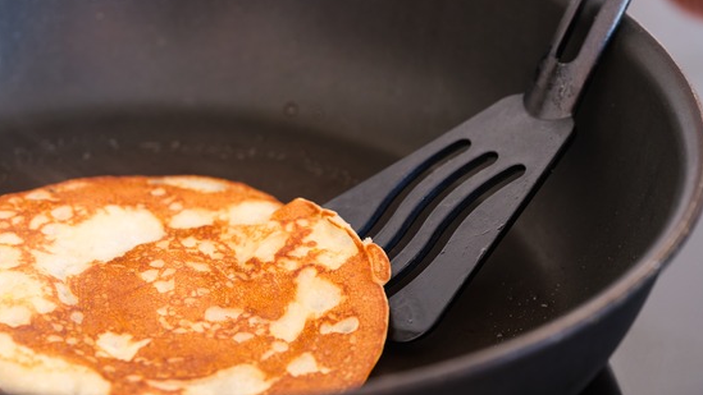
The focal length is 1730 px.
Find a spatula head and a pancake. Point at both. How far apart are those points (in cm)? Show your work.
Spatula head: pixel (451, 205), depth ~ 49.4 cm
Pancake: pixel (142, 295), depth ~ 47.4 cm
Offset in the image plane ~ 9.0 cm
Depth offset = 49.4 - 47.4 = 2.0 cm
Straight-line distance = sqrt(offset in the image plane**2 + depth offset**2) = sqrt(9.0**2 + 2.0**2) = 9.2 cm
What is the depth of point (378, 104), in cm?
57.7
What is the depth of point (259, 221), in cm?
51.1
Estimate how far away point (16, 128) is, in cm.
56.4
